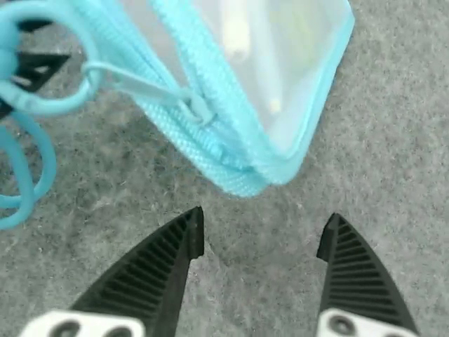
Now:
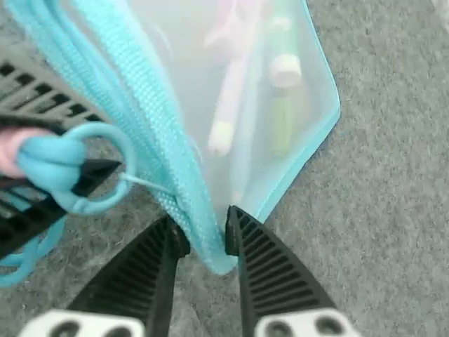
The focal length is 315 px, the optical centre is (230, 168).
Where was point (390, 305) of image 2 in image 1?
[414, 227]
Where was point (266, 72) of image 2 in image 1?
out of view
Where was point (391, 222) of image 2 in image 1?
[412, 141]
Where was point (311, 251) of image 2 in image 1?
[325, 178]
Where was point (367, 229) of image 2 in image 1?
[386, 150]
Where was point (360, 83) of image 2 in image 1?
out of view
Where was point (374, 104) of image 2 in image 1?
[388, 10]
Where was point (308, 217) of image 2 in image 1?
[319, 143]
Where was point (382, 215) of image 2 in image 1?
[402, 134]
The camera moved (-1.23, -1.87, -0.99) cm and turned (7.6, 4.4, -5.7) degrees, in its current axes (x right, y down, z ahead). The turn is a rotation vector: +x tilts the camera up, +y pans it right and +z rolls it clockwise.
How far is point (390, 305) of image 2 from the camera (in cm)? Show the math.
In image 1: (414, 227)
Lens distortion: small
With the camera's turn undone = (414, 227) rotated by (-7.6, -4.4, 5.7) degrees = (380, 285)
Parallax in y = 285 − 305 = -20 px
Pixels from centre = 285 − 168 = 117 px
Depth = (focal length × move down − pixels from centre × move ahead) / parallax = (315 × (-1.87) − 117 × (-0.99)) / (-20) = (-589.05 − (-115.83)) / (-20) = -473.22 / (-20) = 23.7 cm
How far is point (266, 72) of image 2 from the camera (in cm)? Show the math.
In image 1: out of view, so can't triangulate
Depth by eye ≈ 22.4 cm
